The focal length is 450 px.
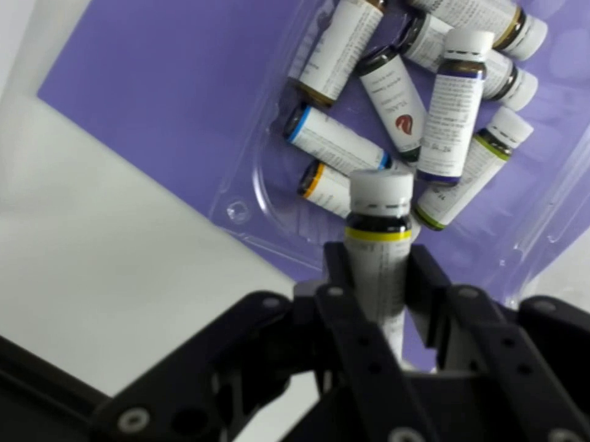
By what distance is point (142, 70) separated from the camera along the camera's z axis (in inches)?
10.33

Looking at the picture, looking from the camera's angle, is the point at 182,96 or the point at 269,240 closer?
the point at 182,96

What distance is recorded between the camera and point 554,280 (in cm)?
32.0

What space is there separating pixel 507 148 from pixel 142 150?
21.4 cm

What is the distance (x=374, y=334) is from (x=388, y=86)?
175mm

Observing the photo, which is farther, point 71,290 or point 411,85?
point 71,290

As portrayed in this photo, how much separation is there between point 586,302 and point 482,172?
0.504ft

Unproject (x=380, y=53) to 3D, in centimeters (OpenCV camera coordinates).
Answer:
(4.6, -8.9, 24.0)

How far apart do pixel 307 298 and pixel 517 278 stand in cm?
24.3

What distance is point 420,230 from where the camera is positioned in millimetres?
303

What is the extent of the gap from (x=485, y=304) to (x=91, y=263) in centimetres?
26.4

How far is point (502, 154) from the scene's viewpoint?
0.824 ft

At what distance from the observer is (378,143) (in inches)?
10.79

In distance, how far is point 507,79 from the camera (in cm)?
24.8

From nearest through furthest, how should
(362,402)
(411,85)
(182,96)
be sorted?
(362,402)
(411,85)
(182,96)

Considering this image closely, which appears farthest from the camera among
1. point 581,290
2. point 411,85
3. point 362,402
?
point 581,290

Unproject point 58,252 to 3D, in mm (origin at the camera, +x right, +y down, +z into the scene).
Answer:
(-158, 21, 303)

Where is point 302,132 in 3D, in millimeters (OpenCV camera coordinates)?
(4, -50, 254)

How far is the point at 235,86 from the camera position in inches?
10.47

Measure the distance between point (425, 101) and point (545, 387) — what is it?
206mm

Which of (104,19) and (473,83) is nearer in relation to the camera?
(473,83)

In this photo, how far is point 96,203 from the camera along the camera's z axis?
29.1 cm

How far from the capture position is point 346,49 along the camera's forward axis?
236mm
